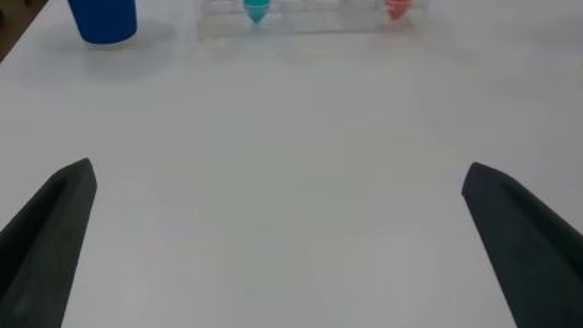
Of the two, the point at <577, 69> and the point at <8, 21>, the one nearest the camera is the point at <577, 69>.
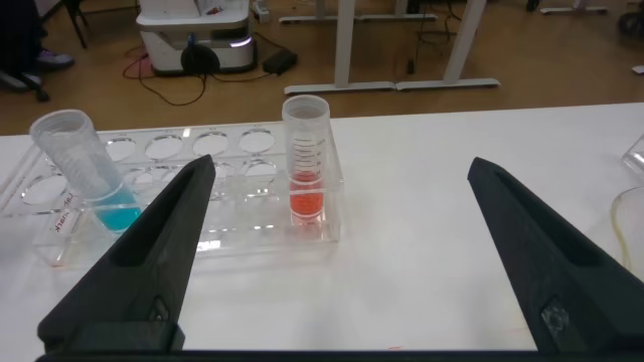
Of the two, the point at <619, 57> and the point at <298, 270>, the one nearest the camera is the point at <298, 270>.
